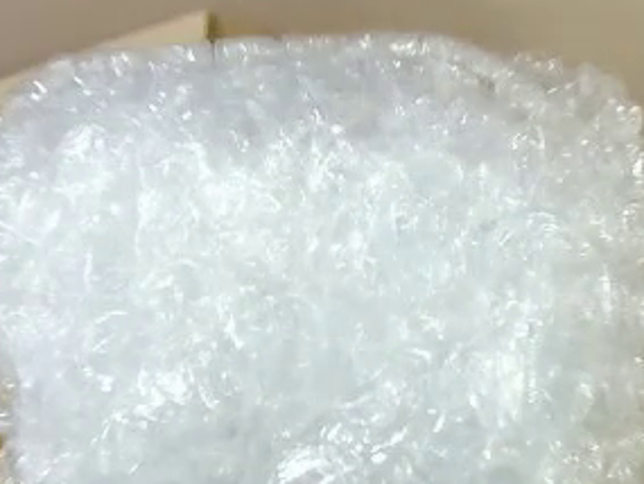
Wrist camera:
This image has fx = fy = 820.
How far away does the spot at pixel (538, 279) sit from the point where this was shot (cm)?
8.8 cm.
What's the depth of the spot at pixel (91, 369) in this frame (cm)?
9.1 cm.
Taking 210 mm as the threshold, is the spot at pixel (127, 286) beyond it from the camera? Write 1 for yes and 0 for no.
0
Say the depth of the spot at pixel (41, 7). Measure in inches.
17.1 in.
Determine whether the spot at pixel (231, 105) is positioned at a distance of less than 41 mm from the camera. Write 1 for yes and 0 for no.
0
